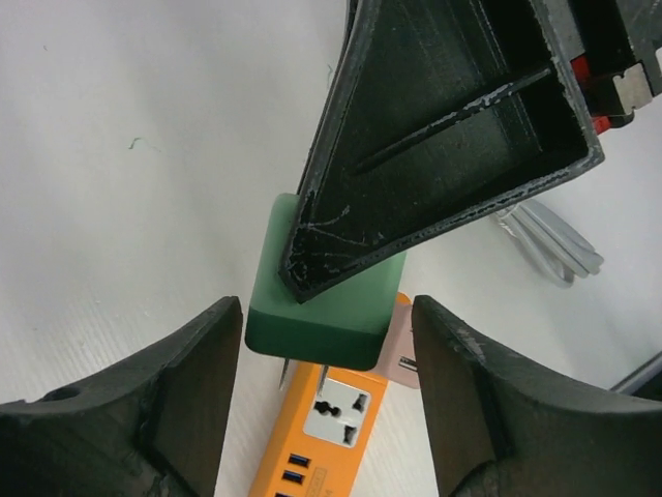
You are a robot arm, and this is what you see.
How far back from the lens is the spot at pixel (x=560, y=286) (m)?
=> It's roughly 0.329 m from the lens.
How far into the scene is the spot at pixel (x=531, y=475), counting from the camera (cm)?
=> About 6.1 cm from the camera.
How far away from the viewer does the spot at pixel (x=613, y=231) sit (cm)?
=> About 37.2 cm.
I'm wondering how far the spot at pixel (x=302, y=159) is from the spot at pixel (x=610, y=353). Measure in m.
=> It's about 0.292 m.
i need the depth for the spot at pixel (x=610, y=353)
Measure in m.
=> Its depth is about 0.360 m.
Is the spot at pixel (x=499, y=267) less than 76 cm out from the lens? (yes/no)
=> Yes.
